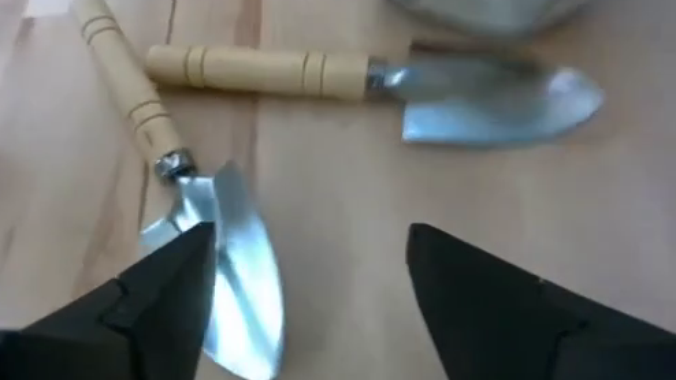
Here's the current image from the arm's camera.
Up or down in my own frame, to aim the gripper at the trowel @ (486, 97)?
up
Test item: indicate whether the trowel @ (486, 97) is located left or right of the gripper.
right
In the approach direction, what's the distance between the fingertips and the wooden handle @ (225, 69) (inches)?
approx. 3.6 in
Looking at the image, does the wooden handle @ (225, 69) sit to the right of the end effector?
no
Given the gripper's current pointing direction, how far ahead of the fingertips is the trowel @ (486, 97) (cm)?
approx. 6.8 cm
